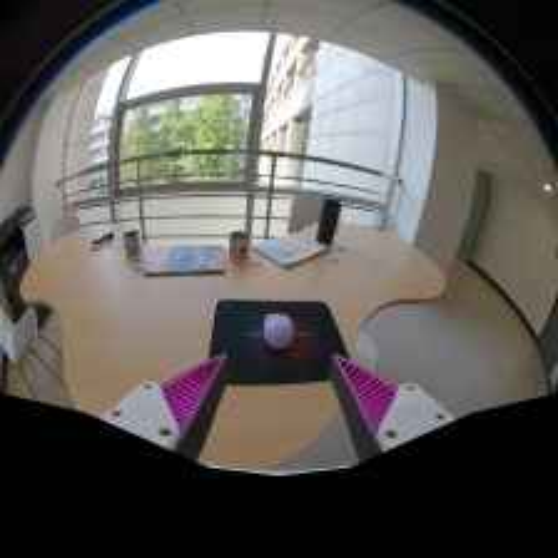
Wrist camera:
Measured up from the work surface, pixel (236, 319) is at 0.0 cm.
